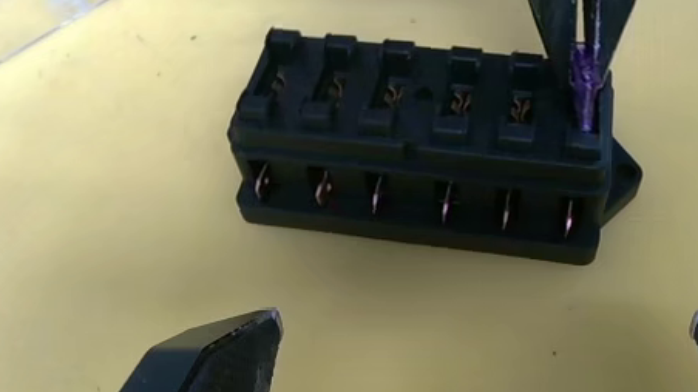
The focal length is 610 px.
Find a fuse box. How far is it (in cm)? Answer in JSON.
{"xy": [428, 145], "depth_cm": 13.5}
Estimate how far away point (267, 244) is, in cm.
15.6
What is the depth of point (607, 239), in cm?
15.0
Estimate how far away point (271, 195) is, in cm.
15.4
